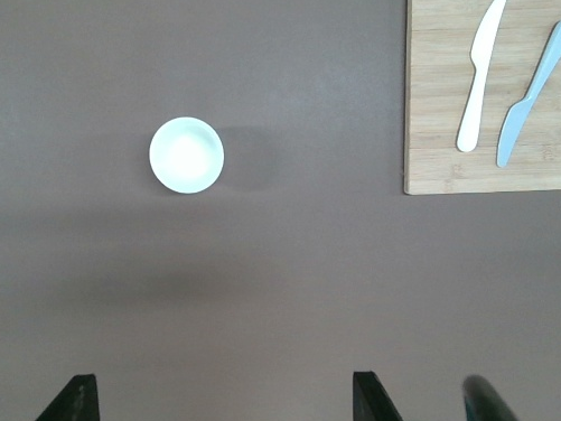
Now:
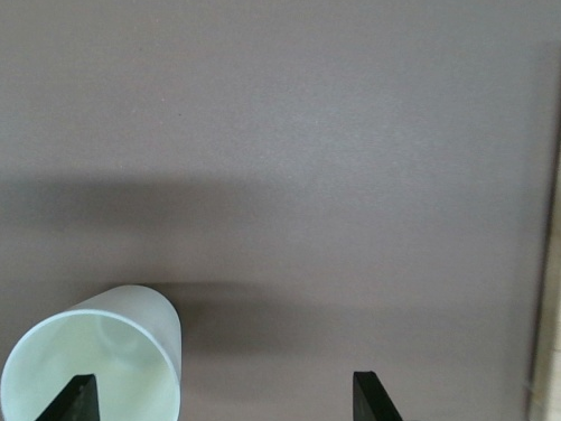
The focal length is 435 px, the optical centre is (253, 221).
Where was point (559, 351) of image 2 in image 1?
[411, 148]
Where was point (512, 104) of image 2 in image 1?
[379, 22]
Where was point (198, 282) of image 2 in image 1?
[226, 127]
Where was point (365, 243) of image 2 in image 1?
[309, 101]
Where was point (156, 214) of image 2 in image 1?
[202, 93]
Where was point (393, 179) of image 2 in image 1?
[320, 66]
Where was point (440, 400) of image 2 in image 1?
[355, 183]
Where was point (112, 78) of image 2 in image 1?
[176, 26]
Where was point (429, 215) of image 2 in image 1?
[340, 84]
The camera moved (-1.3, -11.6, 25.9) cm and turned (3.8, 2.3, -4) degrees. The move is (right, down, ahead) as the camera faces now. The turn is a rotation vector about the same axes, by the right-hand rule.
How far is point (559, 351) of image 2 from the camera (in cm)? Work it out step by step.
Same point in image 1: (411, 148)
Lens distortion: small
Corrected for the turn = (411, 148) rotated by (-3.8, -2.3, 4) degrees = (394, 188)
Disparity in x = 394 - 559 = -165 px
Pixels from centre = 394 - 253 = 141 px
Depth = (focal length * move right - pixels from centre * move ahead) / disparity = (435 * (-1.3) - 141 * 25.9) / (-165) = (-565.5 - 3651.9) / (-165) = -4217.4 / (-165) = 25.6 cm
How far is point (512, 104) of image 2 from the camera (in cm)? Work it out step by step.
Same point in image 1: (379, 22)
Lens distortion: small
Corrected for the turn = (379, 22) rotated by (-3.8, -2.3, 4) degrees = (369, 66)
Disparity in x = 369 - 512 = -143 px
Pixels from centre = 369 - 253 = 116 px
Depth = (focal length * move right - pixels from centre * move ahead) / disparity = (435 * (-1.3) - 116 * 25.9) / (-143) = (-565.5 - 3004.4) / (-143) = -3569.9 / (-143) = 25.0 cm
